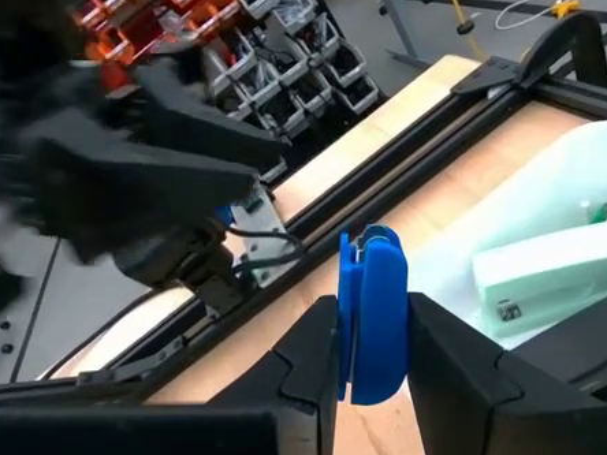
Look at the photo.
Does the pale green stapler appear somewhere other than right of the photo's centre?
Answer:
no
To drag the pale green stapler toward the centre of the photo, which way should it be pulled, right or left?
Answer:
left
